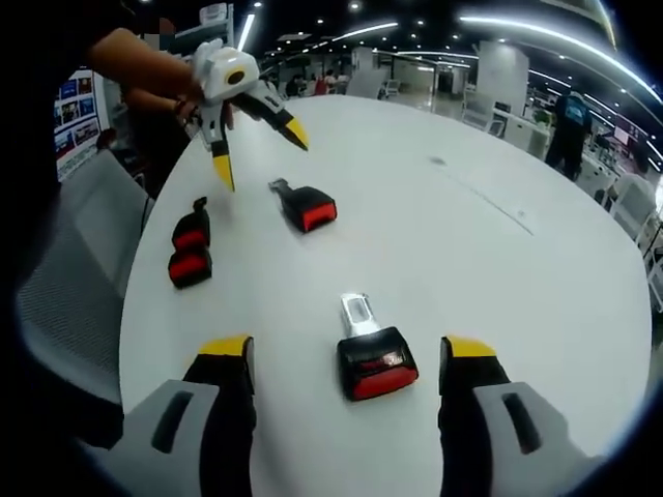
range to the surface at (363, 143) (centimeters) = 49.9
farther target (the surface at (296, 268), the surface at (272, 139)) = surface at (272, 139)
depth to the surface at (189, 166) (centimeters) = 51.3
